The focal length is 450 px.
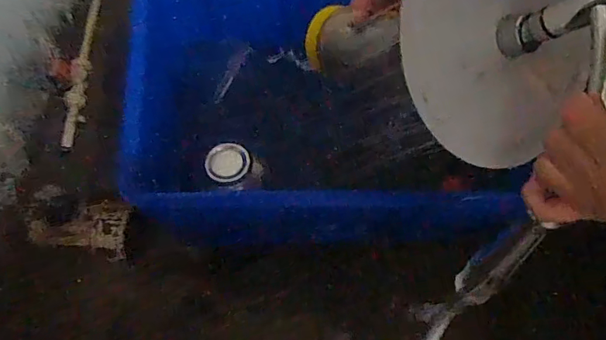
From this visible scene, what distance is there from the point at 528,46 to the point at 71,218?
0.636 meters

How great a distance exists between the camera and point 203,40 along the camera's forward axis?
0.623 metres

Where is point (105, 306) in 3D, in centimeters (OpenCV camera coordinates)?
(-27.1, 18.9, 61.3)

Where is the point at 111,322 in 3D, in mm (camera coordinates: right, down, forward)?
(-258, 206, 601)

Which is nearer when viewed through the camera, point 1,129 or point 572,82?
point 572,82

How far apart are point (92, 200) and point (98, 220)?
37 mm

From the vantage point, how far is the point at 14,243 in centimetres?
61.9

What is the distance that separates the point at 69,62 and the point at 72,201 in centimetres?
23.8

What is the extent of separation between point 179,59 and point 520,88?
45.4 cm

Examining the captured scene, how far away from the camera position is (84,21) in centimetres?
80.2

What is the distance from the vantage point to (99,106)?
0.764 meters

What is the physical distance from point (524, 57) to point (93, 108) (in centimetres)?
67.3

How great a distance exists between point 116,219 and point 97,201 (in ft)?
0.141

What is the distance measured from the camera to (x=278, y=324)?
639 millimetres

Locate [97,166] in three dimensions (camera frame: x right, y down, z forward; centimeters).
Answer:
(-33.5, -0.6, 72.8)

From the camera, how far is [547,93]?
321 millimetres

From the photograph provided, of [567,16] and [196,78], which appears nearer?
[567,16]

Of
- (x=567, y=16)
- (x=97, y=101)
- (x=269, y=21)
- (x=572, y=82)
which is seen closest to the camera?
(x=567, y=16)

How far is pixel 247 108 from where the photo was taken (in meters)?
0.645

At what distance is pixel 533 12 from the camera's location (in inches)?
12.11

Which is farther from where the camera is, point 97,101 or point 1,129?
point 97,101

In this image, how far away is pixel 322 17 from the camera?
1.488ft

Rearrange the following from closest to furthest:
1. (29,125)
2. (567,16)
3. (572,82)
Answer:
1. (567,16)
2. (572,82)
3. (29,125)
